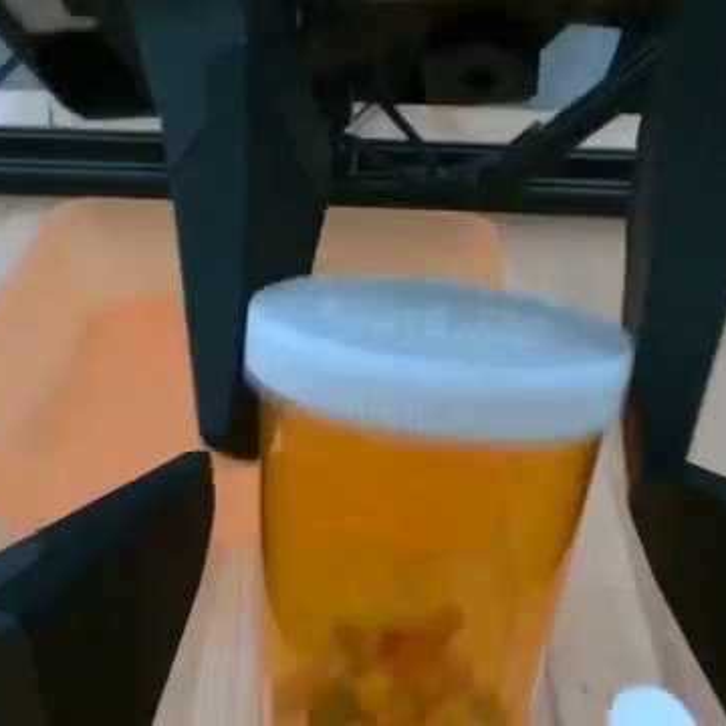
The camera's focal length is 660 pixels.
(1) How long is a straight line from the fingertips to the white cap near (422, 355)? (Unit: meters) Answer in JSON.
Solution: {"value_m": 0.053}
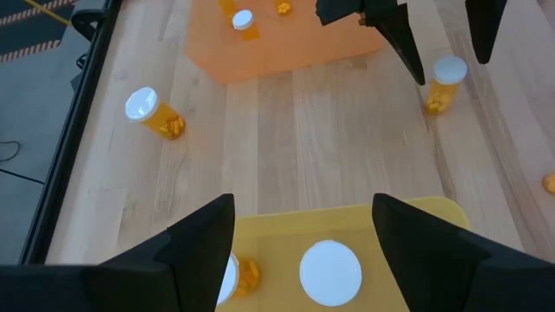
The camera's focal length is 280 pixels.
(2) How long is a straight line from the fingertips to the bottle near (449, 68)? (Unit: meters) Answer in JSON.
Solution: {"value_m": 0.215}
